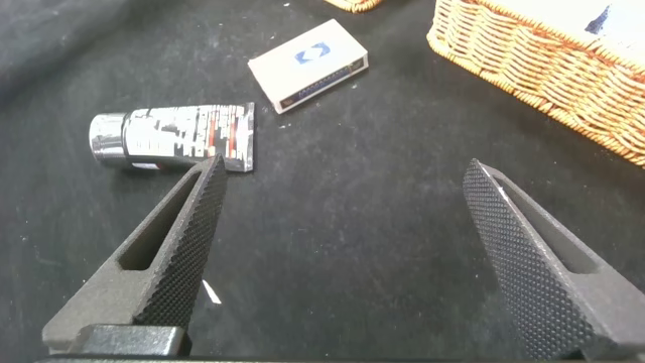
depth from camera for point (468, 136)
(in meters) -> 0.25
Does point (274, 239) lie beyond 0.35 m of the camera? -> No
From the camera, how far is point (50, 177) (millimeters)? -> 307
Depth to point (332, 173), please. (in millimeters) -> 258
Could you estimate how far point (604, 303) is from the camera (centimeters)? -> 7
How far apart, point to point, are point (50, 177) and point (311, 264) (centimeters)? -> 27
